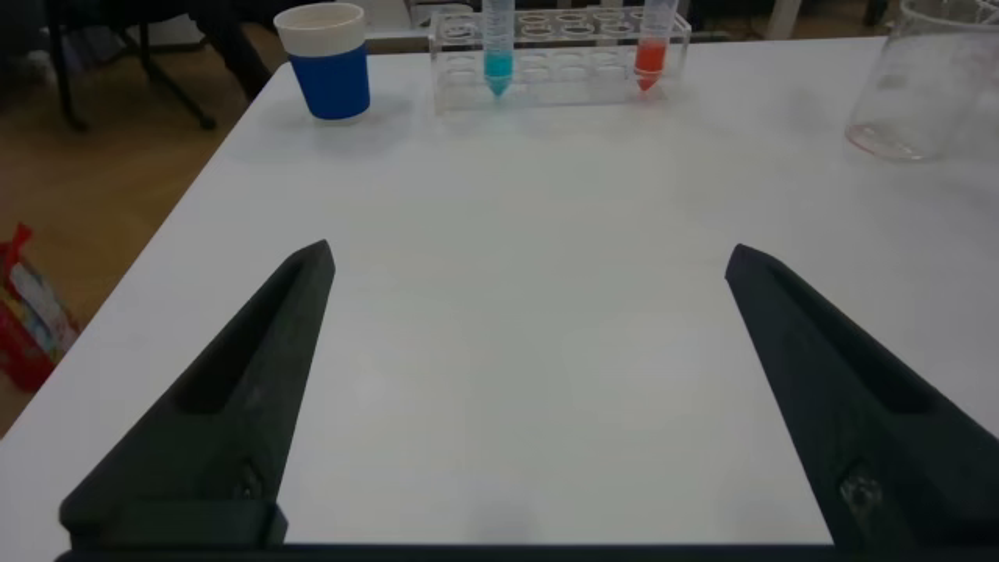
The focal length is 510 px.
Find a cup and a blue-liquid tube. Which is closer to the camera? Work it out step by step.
Cup: at (320, 28), depth ≈ 41.6 cm
Blue-liquid tube: at (497, 63), depth ≈ 47.7 cm
Compare the depths: 41.6 < 47.7
Closer: cup
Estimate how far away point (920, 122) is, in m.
0.387
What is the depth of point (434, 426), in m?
0.256
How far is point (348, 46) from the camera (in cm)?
44.0
